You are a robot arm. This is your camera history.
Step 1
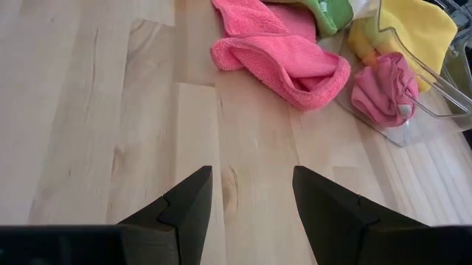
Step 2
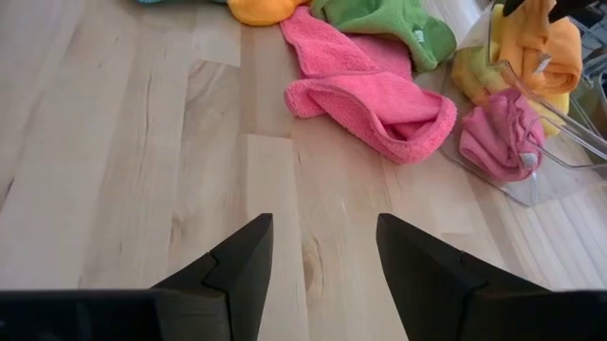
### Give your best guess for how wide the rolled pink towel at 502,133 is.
8.2 cm

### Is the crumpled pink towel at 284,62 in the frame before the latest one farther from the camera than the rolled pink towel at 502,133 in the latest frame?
No

